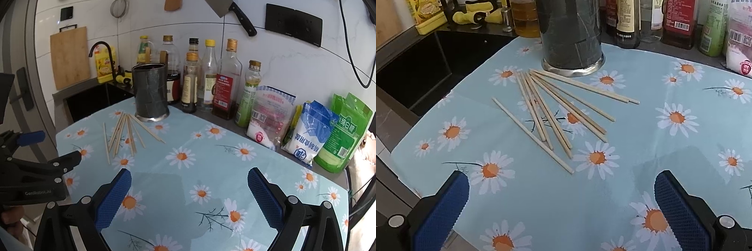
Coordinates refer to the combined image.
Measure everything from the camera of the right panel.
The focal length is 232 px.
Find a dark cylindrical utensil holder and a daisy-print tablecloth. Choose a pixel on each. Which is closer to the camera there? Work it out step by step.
Dark cylindrical utensil holder: at (569, 36), depth ≈ 35.3 cm
Daisy-print tablecloth: at (599, 201), depth ≈ 23.0 cm
Depths: 23.0 < 35.3
Closer to the camera: daisy-print tablecloth
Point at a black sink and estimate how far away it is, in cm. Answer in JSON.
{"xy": [419, 74], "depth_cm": 70.4}
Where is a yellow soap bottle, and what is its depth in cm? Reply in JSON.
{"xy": [423, 7], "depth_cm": 65.2}
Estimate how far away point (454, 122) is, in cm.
34.5
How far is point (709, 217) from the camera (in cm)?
6.6
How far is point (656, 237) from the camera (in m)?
0.19
